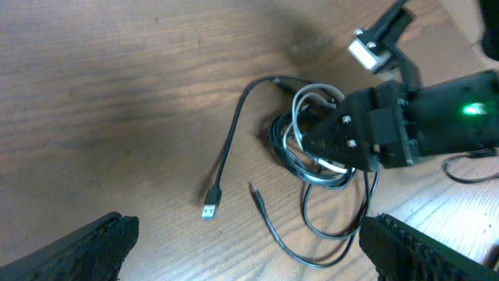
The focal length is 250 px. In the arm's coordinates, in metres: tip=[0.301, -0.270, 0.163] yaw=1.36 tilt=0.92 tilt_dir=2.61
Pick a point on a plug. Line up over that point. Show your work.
Plug: pixel (214, 196)
Spot straight below the gripper: (182, 241)
Error right in the image: about 0.024 m
Error up in the image: about 0.041 m
Image right, in the arm's axes = (cos(yaw), sin(yaw)) = (cos(1.36), sin(1.36)) = (0.209, 0.978)
Image up, in the arm's axes = (-sin(yaw), cos(yaw)) = (-0.978, 0.209)
Move = error right * image right + error up * image up = 0.024 * (0.209, 0.978) + 0.041 * (-0.978, 0.209) = (-0.035, 0.032) m
New position = tip + move = (0.301, -0.270) + (-0.035, 0.032) = (0.266, -0.238) m
Distance to move = sqrt((-0.035)^2 + 0.032^2) = 0.047 m
Lined up before the move (within 0.02 m)? 0.047 >= 0.02, so no
